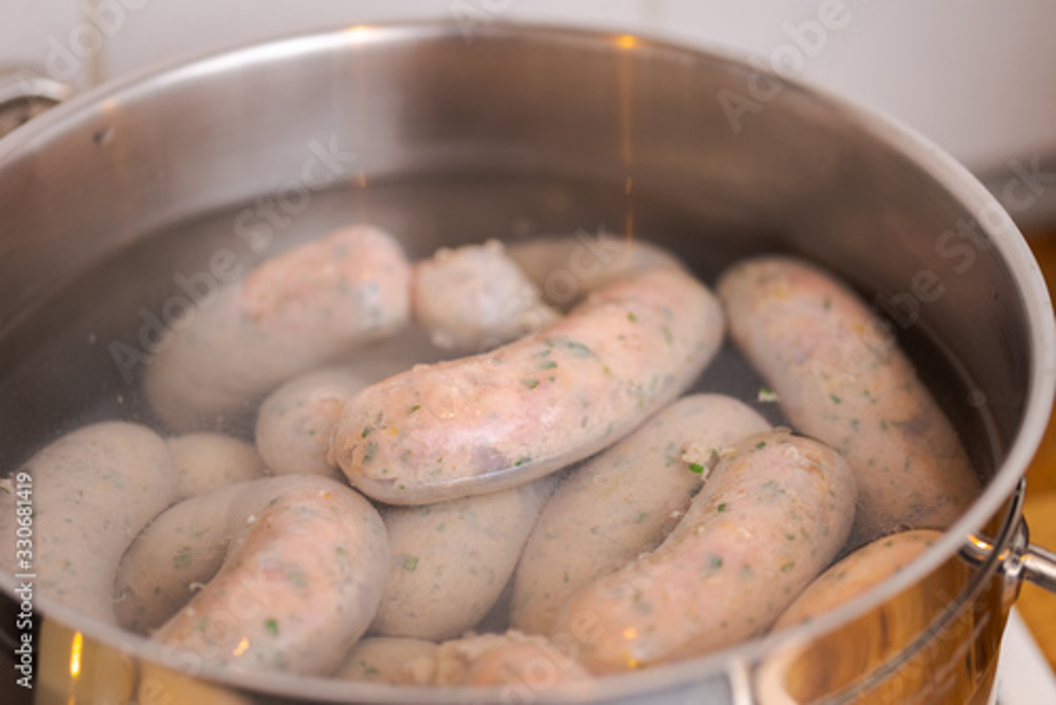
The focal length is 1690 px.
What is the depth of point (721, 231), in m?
0.542
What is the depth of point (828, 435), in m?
0.458
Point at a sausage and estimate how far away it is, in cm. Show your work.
Position in the image: (533, 393)
Edges: (347, 473), (719, 313)
Apparent size = sqrt((719 - 347)**2 + (473 - 313)**2) = 405 px
Physical size ~ 10.5 cm
Distance from the camera = focal length * physical size / apparent size = 1690 * 10.5 / 405 = 43.8 cm
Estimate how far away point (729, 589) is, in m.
0.394
